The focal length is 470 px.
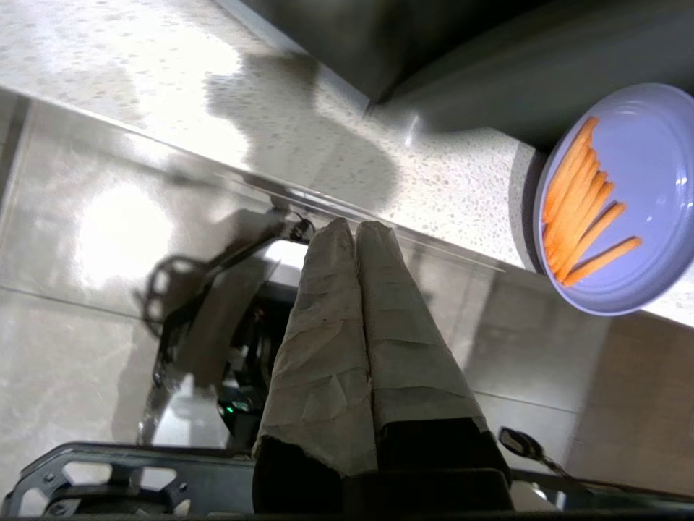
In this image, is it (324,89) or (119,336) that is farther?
(119,336)

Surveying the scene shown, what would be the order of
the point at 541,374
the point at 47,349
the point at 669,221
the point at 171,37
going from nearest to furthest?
the point at 171,37 < the point at 669,221 < the point at 47,349 < the point at 541,374

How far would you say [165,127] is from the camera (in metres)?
0.317

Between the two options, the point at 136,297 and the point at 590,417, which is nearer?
the point at 136,297

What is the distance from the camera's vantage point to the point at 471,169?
403 millimetres

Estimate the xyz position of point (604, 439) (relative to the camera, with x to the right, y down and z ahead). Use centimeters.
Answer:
(82.8, 57.8, 157.5)

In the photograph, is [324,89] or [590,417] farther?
[590,417]

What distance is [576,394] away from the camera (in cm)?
151.2

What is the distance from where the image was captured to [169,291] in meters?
1.138

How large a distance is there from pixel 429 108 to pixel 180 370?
2.506ft

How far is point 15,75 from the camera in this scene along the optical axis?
0.928ft

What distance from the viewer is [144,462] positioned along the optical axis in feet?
1.183

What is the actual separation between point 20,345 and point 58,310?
0.116 metres

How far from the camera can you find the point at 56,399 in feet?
3.533

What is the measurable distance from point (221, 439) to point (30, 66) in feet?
2.750

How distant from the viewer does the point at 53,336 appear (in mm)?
1065

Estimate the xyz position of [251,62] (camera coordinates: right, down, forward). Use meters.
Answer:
(-0.068, -0.141, 0.331)

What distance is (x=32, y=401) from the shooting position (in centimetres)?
106.2

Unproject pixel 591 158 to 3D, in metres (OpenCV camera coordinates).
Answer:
(0.211, -0.088, 0.425)

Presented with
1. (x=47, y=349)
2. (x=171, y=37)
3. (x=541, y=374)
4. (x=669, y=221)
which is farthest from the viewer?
(x=541, y=374)

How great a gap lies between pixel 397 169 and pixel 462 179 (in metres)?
0.059

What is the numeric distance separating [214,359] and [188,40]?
756 millimetres

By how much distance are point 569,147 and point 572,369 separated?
4.143 ft
